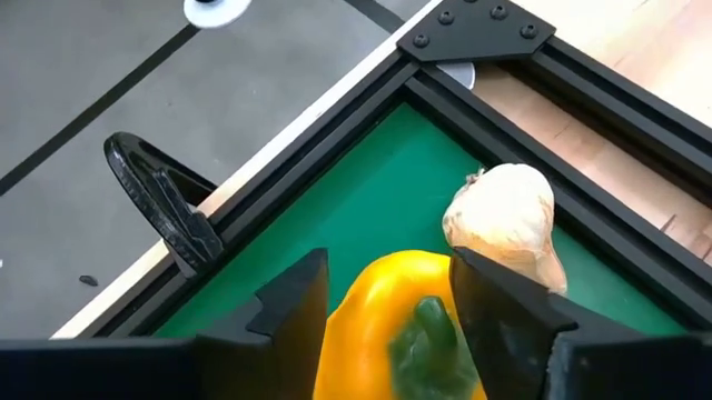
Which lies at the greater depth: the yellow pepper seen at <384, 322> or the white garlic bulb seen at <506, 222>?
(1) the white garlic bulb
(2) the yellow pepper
1

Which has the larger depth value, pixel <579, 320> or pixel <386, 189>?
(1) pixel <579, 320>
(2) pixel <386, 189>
2

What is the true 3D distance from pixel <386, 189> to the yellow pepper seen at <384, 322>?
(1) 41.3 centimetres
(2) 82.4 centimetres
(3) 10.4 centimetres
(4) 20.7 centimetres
3

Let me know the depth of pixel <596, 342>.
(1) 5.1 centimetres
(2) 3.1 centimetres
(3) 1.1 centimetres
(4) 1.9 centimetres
1

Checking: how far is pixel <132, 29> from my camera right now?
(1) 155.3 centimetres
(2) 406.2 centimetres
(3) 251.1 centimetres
1

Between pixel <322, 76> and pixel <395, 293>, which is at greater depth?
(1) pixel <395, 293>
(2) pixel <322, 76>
2

